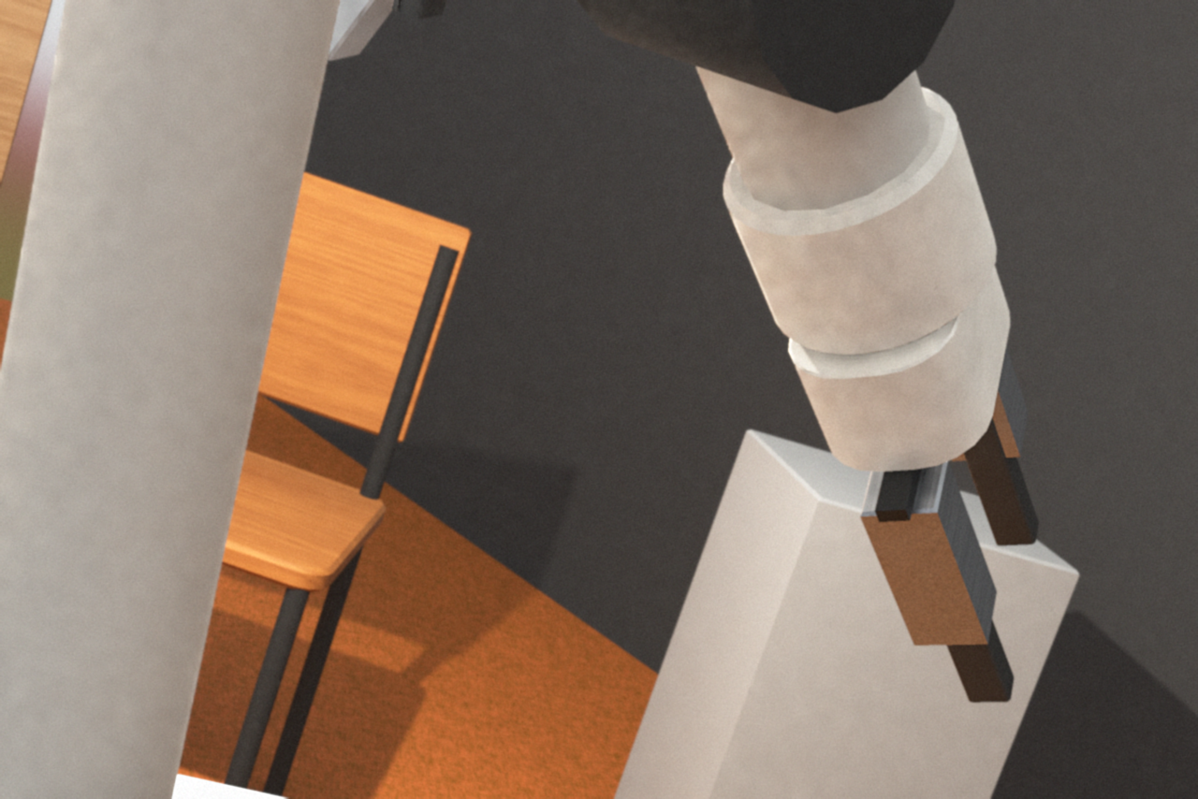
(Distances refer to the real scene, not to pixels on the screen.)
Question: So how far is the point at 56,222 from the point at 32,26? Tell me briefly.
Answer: approx 3.41 m

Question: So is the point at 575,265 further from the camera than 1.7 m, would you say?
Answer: yes

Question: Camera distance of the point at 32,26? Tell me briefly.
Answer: Depth: 3.61 m.

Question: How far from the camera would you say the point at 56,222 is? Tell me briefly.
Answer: 0.40 m, roughly.

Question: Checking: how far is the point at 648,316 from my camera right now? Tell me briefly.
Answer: 3.93 m.

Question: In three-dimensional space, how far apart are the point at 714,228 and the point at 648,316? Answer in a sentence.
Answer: The distance is about 0.24 m.

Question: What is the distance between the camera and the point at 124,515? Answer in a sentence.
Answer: The point at 124,515 sits about 0.42 m away.

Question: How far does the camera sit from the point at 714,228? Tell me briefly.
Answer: Estimated at 3.82 m.

